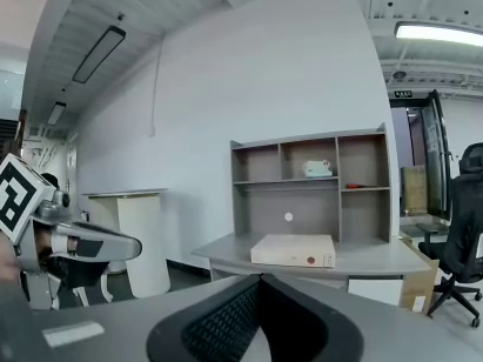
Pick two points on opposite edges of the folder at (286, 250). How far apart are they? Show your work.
Real span ≈ 32.3 cm
Edges: (250, 249), (335, 252)
Span in the image = √((335 - 250)² + (252 - 249)²) = 85 px
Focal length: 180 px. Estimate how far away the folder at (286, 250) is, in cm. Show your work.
Depth = focal length · real span / span in the image = 180 · 32.3 / 85 = 68.4 cm
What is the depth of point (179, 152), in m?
1.417
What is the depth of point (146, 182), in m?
1.615
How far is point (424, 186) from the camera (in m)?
2.826
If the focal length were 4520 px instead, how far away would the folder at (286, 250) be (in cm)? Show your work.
Depth = focal length · real span / span in the image = 4520 · 32.3 / 85 = 1717.6 cm
